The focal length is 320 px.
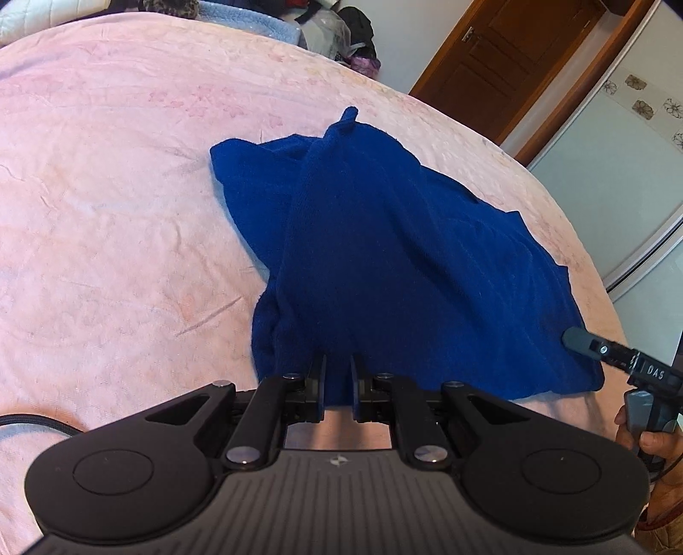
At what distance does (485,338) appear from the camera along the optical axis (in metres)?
0.223

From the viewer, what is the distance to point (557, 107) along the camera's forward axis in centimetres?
109.3

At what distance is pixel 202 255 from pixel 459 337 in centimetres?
17.6

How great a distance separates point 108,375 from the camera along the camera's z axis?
0.366 feet

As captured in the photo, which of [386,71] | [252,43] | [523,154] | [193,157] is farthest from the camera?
[386,71]

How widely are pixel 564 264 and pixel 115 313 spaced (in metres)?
0.614

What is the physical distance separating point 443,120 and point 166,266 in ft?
2.231

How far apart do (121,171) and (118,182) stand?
12 millimetres

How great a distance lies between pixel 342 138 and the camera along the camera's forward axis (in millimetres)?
262

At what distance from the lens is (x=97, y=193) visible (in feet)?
0.510

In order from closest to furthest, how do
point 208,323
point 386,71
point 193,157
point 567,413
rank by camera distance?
1. point 208,323
2. point 193,157
3. point 567,413
4. point 386,71

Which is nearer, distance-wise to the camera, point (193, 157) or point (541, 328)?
point (193, 157)

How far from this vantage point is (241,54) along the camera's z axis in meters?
0.384

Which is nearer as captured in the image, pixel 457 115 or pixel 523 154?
pixel 523 154

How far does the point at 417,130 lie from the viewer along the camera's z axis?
0.483m

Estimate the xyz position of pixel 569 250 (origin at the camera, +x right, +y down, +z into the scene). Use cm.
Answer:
(47.8, -6.7, 53.0)

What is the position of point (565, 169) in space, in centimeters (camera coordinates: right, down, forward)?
(101.6, -50.9, 109.2)

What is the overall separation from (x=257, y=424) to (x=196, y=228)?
14.4 cm

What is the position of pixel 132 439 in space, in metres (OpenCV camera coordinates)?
(-0.047, 0.036, 0.055)

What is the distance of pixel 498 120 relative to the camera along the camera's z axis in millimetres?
2173

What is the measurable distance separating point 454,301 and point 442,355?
4.9 cm

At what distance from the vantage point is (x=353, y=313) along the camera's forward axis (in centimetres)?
17.9
